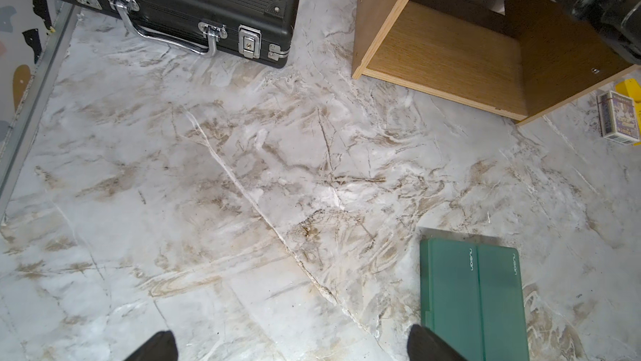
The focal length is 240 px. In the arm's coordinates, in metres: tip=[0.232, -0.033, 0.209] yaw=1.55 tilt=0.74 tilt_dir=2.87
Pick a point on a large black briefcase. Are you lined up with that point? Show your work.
Large black briefcase: at (194, 6)
Spot straight below the gripper: (256, 293)
Gap right in the image ≈ -0.082 m
Gap up in the image ≈ 0.294 m
Image right, in the arm's axes = (cos(yaw), sin(yaw)) = (cos(1.55), sin(1.55)) = (0.021, 1.000)
Image up, in the arm's axes = (-sin(yaw), cos(yaw)) = (-1.000, 0.021)
Move = gap right × image right + gap up × image up = -0.082 × (0.021, 1.000) + 0.294 × (-1.000, 0.021) = (-0.296, -0.076) m
New position = tip + move = (0.232, -0.033) + (-0.296, -0.076) = (-0.064, -0.109) m
Distance to move = √((-0.296)² + (-0.076)²) = 0.306 m
Lined up (within 0.02 m)? 0.306 ≥ 0.02, so no
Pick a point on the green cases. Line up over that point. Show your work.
Green cases: at (451, 286)
Spot straight below the gripper: (256, 293)
Gap right in the image ≈ 0.244 m
Gap up in the image ≈ 0.004 m
Image right, in the arm's axes = (cos(yaw), sin(yaw)) = (cos(1.55), sin(1.55)) = (0.021, 1.000)
Image up, in the arm's axes = (-sin(yaw), cos(yaw)) = (-1.000, 0.021)
Move = gap right × image right + gap up × image up = 0.244 × (0.021, 1.000) + 0.004 × (-1.000, 0.021) = (0.001, 0.244) m
New position = tip + move = (0.232, -0.033) + (0.001, 0.244) = (0.233, 0.211) m
Distance to move = √(0.001² + 0.244²) = 0.244 m
Lined up to begin with (within 0.02 m)? 0.244 ≥ 0.02, so no
